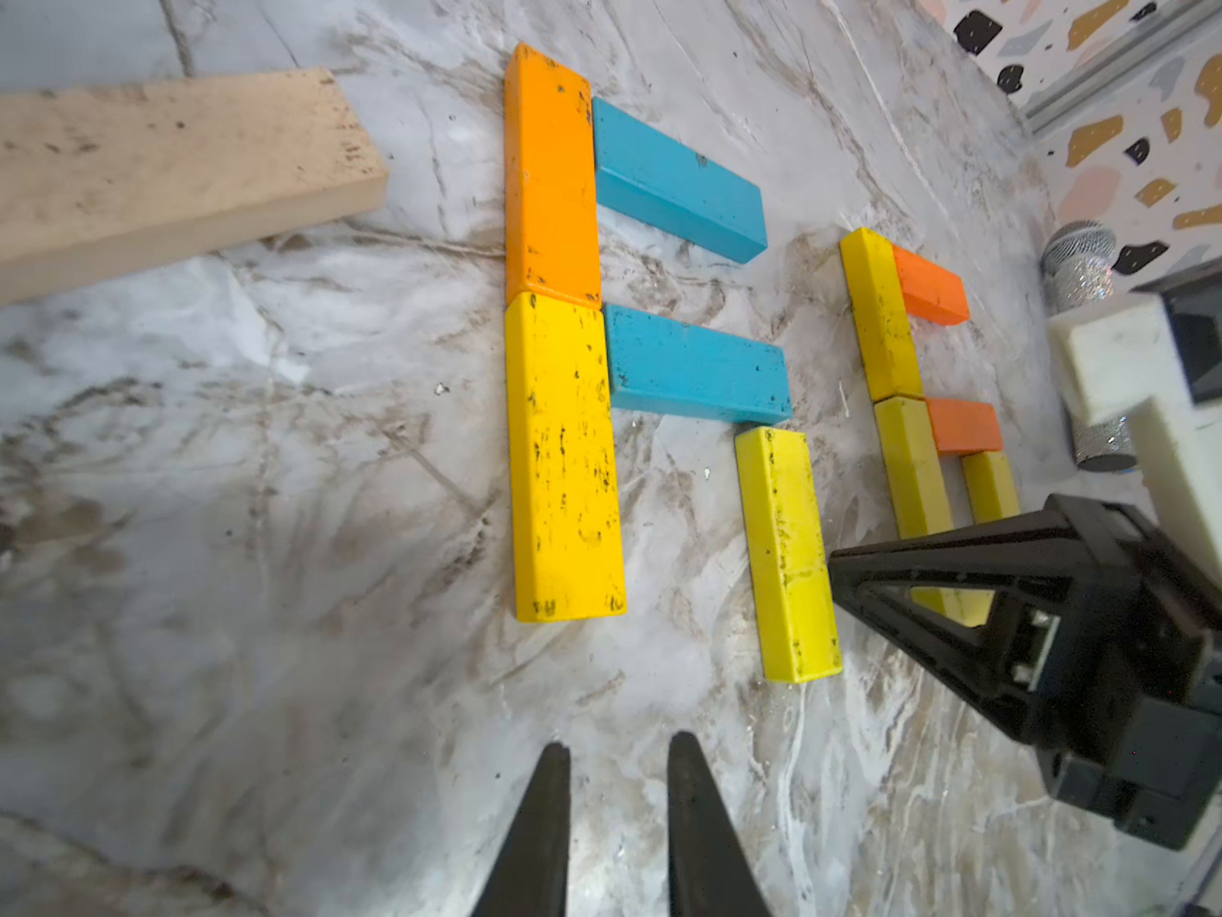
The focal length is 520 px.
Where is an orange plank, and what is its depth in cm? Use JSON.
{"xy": [550, 175], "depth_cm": 16.8}
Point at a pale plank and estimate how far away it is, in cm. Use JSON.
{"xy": [114, 166], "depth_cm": 10.5}
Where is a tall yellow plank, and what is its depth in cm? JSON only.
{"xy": [563, 461], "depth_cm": 14.7}
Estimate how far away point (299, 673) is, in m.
0.116
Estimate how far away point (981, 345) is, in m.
0.381
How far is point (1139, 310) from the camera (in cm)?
13.9
